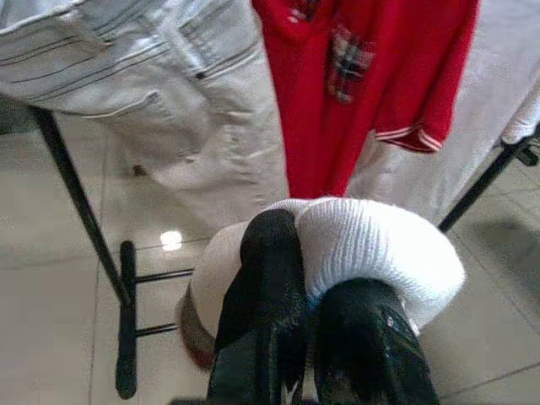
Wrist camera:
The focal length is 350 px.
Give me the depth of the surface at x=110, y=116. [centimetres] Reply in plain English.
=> Close to 31.6 cm.
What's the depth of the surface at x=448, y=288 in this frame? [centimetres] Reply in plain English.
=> 6.8 cm or so.
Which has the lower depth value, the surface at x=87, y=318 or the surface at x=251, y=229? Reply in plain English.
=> Should be the surface at x=251, y=229.
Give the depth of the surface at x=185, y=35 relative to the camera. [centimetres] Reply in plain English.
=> The camera is 26.4 cm from the surface at x=185, y=35.
